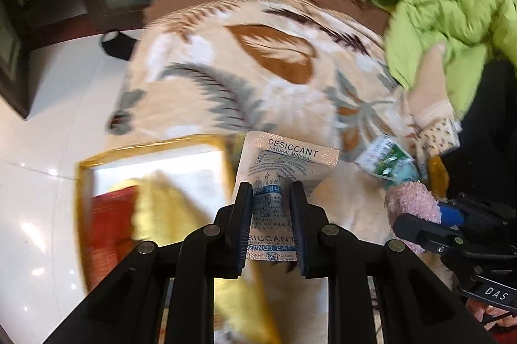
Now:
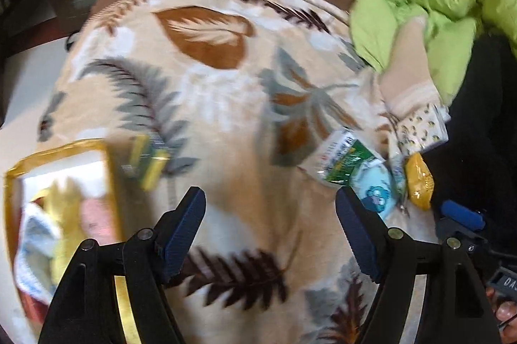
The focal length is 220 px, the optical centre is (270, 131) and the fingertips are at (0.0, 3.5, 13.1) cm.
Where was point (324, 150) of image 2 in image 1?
[371, 150]
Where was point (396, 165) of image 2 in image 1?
[422, 163]
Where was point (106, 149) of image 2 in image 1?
[222, 145]
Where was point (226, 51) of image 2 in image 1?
[298, 69]
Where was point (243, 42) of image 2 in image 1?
[310, 62]
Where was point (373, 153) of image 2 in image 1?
[405, 154]
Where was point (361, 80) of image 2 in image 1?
[395, 97]
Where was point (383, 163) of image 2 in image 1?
[412, 161]
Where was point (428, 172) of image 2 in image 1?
[444, 169]
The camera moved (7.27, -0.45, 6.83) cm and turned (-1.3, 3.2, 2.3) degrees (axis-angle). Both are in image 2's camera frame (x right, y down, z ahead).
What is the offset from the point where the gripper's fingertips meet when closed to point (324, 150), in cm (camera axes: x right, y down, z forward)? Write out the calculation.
Same point in image 1: (371, 150)
Lens distortion: too large to triangulate
Estimated depth ≈ 23.4 cm
Right of the camera ≈ 5.9 cm
Down from the camera ≈ 2.0 cm
From the fingertips = (right, down, depth) - fingertips = (5.9, 2.0, 23.4) - (0.0, 3.5, 13.1) = (5.9, -1.5, 10.3) cm
If I closed now, would that point be between the fingertips? no
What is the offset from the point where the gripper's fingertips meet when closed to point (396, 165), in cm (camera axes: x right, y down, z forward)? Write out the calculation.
Same point in image 1: (422, 163)
Lens distortion: too large to triangulate
Estimated depth ≈ 20.7 cm
Right of the camera ≈ 13.7 cm
Down from the camera ≈ 3.7 cm
From the fingertips = (right, down, depth) - fingertips = (13.7, 3.7, 20.7) - (0.0, 3.5, 13.1) = (13.7, 0.2, 7.6) cm
If I closed now, would that point be between the fingertips? no
